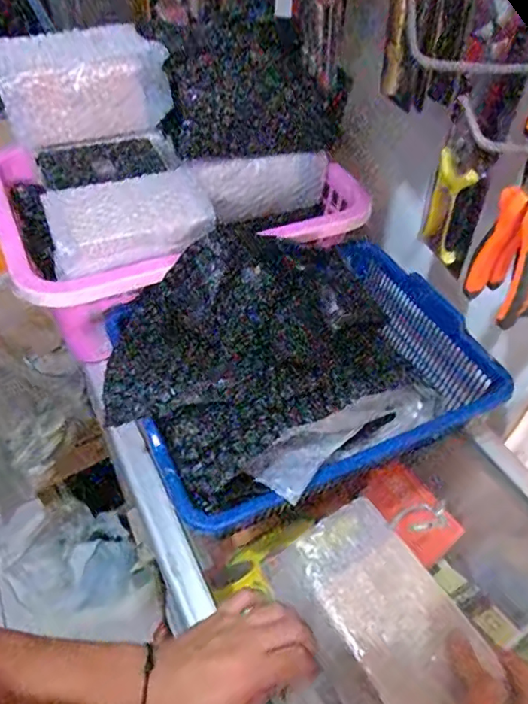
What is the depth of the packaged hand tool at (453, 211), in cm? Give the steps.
Opposite edges: (471, 141), (441, 263)
Real span parallel to the image plane ~ 11.9 cm
Span in pixels = sqrt((471 - 441)**2 + (263 - 141)**2) = 126 px
Focal length ~ 530 px
Distance from the camera = focal length * real span / span in pixels = 530 * 11.9 / 126 = 50.1 cm
